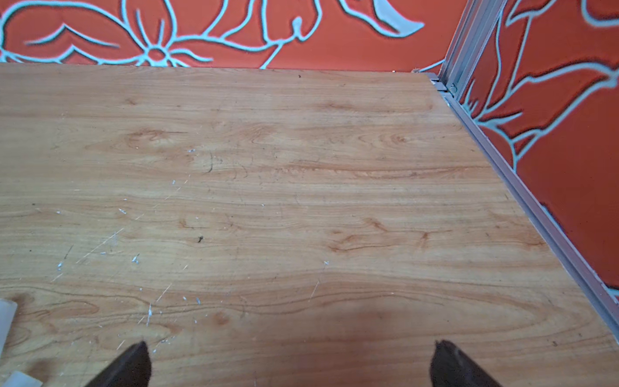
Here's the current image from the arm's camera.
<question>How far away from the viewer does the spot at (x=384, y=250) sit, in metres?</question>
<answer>~0.238 m</answer>
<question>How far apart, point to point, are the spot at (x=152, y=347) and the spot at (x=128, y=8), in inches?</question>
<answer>~16.3 in</answer>
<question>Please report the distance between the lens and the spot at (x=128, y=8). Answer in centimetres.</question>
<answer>~38.3 cm</answer>
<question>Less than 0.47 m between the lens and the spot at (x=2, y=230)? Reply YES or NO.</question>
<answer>YES</answer>
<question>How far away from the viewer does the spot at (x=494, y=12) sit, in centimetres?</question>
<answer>~41.9 cm</answer>
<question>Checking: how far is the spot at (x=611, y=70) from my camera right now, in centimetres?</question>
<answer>~28.9 cm</answer>
